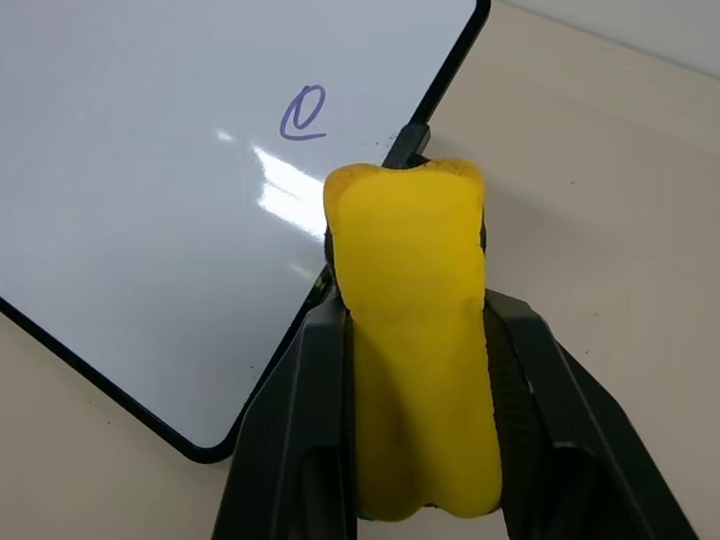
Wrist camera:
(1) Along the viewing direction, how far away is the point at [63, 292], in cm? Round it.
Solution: 19
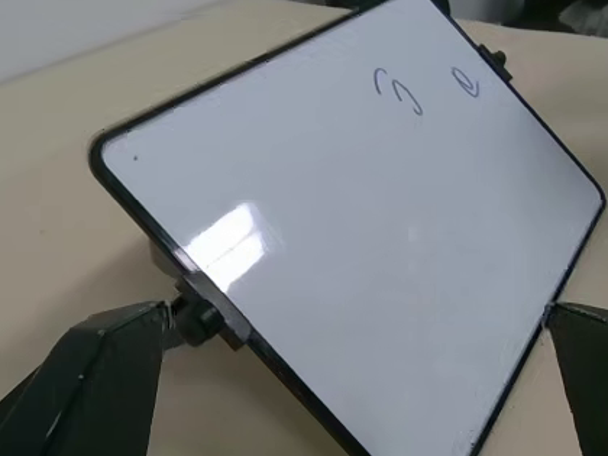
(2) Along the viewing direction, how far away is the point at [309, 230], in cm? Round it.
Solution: 24
